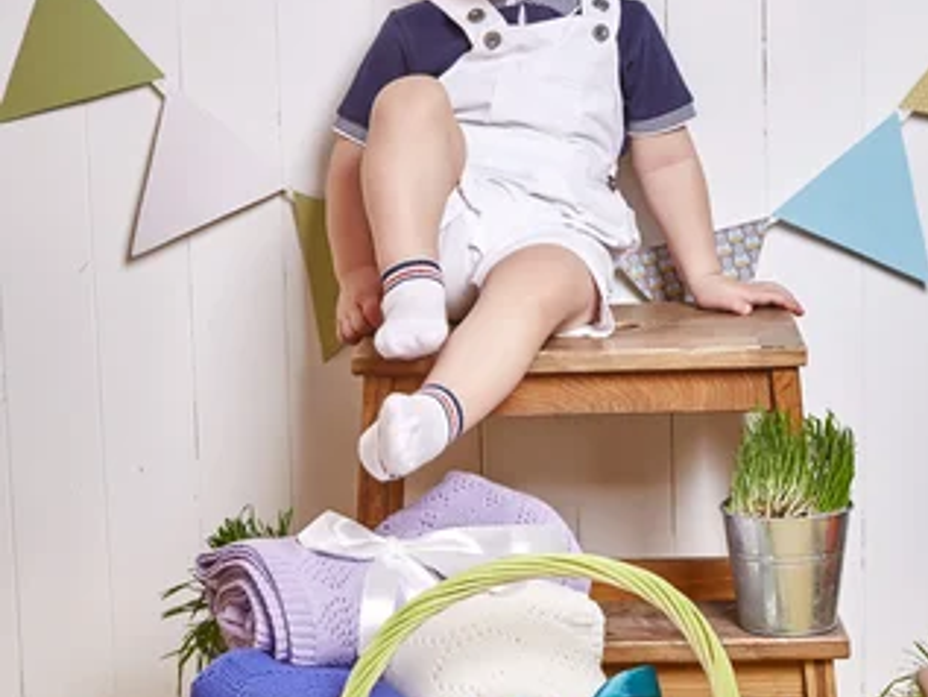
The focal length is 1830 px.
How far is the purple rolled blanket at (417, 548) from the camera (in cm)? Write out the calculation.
Endpoints: (217, 626), (562, 517)
Actual span ≈ 31.3 cm
Apparent span = √((562 - 217)² + (626 - 517)²) = 362 px
Depth = focal length · actual span / apparent span = 1830 · 31.3 / 362 = 158.2 cm
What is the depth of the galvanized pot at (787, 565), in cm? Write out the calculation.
Endpoints: (787, 516), (786, 638)
Actual span ≈ 11.6 cm
Apparent span = √((787 - 786)² + (638 - 516)²) = 122 px
Depth = focal length · actual span / apparent span = 1830 · 11.6 / 122 = 174.0 cm
